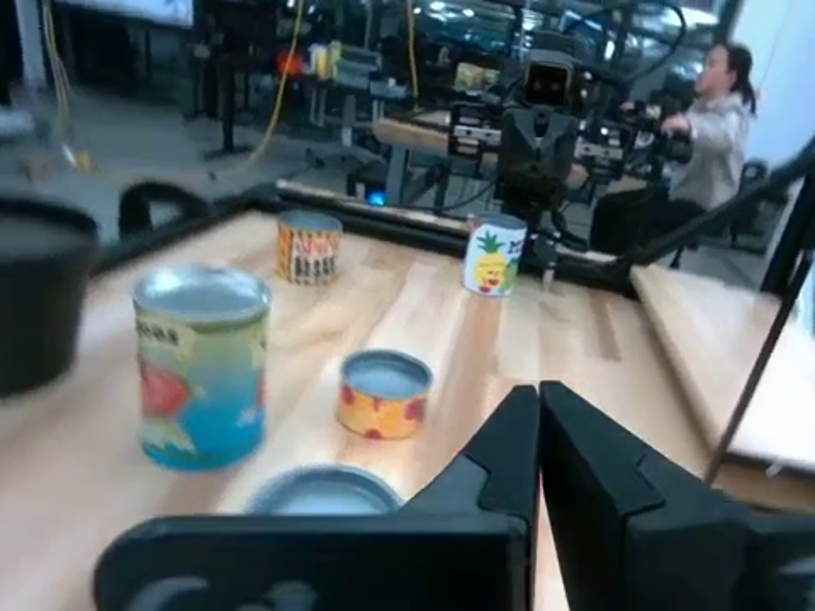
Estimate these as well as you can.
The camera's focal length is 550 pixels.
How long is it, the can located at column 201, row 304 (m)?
Approx. 0.116 metres.
